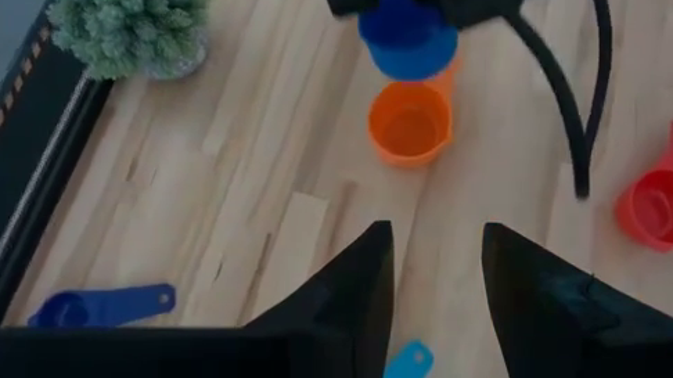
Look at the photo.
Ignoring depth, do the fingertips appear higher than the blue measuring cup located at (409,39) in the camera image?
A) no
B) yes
A)
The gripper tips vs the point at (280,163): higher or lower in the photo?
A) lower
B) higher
A)
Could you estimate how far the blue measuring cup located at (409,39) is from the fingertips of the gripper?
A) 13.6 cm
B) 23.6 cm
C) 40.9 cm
B)
